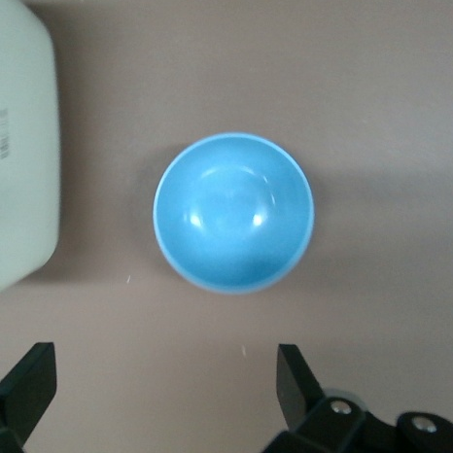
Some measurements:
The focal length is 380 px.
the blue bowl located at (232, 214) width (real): 14 centimeters
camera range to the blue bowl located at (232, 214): 36 centimeters
